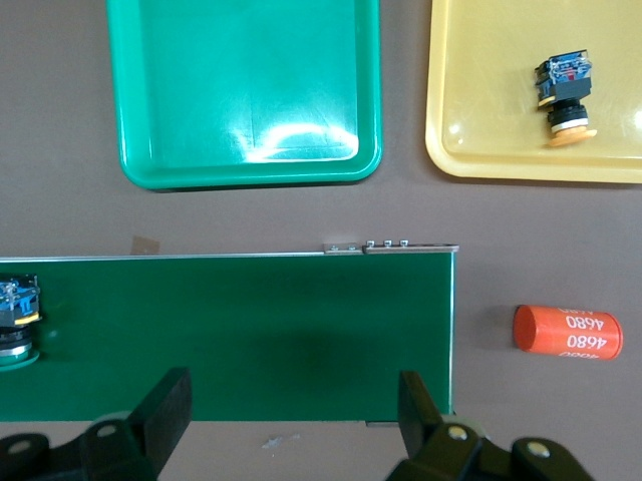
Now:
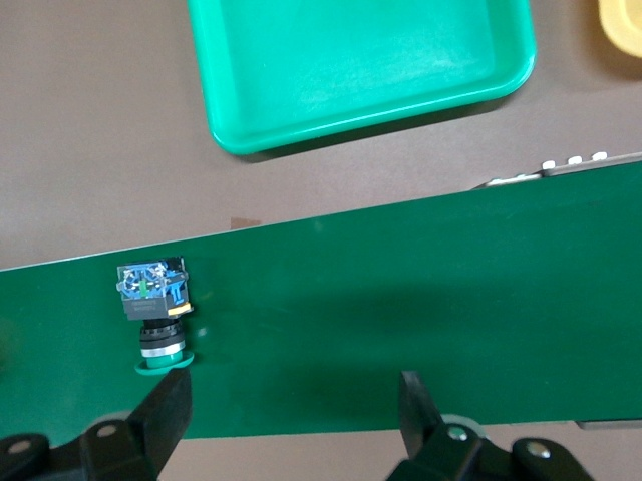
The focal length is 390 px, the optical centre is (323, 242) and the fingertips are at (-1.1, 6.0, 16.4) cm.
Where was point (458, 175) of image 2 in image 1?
[321, 229]
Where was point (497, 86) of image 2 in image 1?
[353, 172]
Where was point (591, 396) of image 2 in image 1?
[376, 405]
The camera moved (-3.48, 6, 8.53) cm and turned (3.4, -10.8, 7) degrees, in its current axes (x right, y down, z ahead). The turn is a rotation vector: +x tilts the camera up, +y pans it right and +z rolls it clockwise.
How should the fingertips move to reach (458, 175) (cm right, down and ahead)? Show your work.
Same point in image 1: (321, 229)
Lens distortion: small
Without the rotation = (321, 229) rotated by (-3.4, 10.8, -7) degrees = (395, 248)
Parallax in y = 248 − 175 = 73 px
Pixels from centre = 248 − 242 = 6 px
Depth = (focal length × move down − pixels from centre × move ahead) ÷ parallax = (390 × 6 − 6 × 8.53) ÷ 73 = (2340 − 51.18) ÷ 73 = 2288.82 ÷ 73 = 31.4 cm
Right of the camera = (x − centre x) × depth ÷ focal length = (458 − 323) × 31.4 ÷ 390 = 10.9 cm
Down from the camera = (y − centre y) × depth ÷ focal length = (175 − 242) × 31.4 ÷ 390 = -5.4 cm
From the fingertips = (right, down, depth) − fingertips = (10.9, -5.4, 31.4) − (-1.1, 6.0, 16.4) = (12.0, -11.4, 15.0) cm
Between the fingers? no
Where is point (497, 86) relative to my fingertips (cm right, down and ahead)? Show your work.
Same point in image 1: (353, 172)
Lens distortion: small
Without the rotation = (353, 172) rotated by (-3.4, 10.8, -7) degrees = (420, 186)
Parallax in y = 186 − 86 = 100 px
Pixels from centre = 186 − 242 = -56 px
Depth = (focal length × move down − pixels from centre × move ahead) ÷ parallax = (390 × 6 − (-56) × 8.53) ÷ 100 = (2340 − (-477.68)) ÷ 100 = 2817.68 ÷ 100 = 28.2 cm
Right of the camera ≈ 12.7 cm
Down from the camera ≈ -11.4 cm
From the fingertips = (right, down, depth) − fingertips = (12.7, -11.4, 28.2) − (-1.1, 6.0, 16.4) = (13.8, -17.4, 11.8) cm
Between the fingers? no
